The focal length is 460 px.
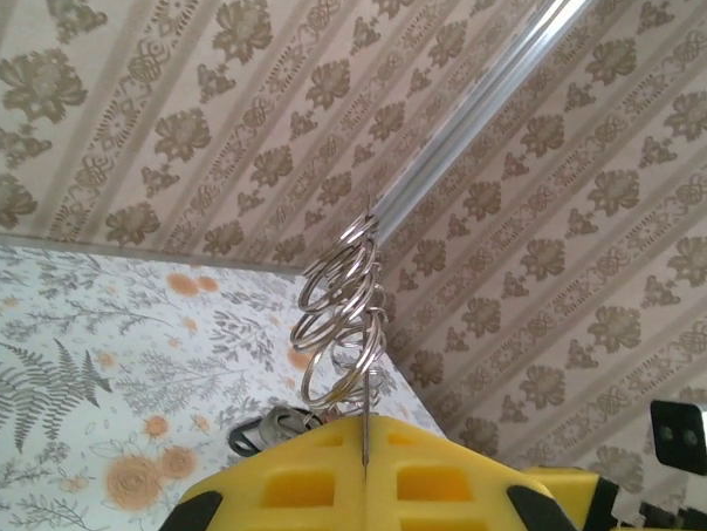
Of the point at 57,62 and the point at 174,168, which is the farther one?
the point at 174,168

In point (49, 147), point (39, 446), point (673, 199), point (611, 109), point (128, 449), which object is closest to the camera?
point (39, 446)

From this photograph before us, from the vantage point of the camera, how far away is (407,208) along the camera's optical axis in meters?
0.85

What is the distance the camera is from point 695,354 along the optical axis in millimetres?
581

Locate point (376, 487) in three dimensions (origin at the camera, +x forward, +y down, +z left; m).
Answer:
(0.064, 0.032, -0.003)

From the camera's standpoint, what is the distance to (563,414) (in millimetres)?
665

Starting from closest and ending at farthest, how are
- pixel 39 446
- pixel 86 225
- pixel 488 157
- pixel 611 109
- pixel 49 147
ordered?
pixel 39 446 < pixel 49 147 < pixel 86 225 < pixel 611 109 < pixel 488 157

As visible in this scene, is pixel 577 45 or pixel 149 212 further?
pixel 577 45

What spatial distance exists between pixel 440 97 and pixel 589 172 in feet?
0.83

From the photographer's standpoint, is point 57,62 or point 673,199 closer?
point 57,62

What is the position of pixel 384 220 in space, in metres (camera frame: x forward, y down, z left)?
(0.861, -0.084, -0.059)

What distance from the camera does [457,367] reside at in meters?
0.77

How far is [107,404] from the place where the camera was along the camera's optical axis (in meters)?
0.40

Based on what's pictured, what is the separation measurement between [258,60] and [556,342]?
56.3 centimetres

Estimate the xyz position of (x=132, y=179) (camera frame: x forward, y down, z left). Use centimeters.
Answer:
(52.6, -9.9, 25.5)

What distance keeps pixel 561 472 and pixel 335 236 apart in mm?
606

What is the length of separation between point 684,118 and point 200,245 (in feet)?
2.28

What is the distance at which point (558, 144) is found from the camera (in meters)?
0.70

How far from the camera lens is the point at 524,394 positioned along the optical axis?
2.298 feet

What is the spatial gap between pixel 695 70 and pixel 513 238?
0.32 meters

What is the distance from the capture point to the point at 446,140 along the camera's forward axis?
0.79 meters

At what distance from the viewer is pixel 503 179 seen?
75.1 centimetres

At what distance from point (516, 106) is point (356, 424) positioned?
0.77 m
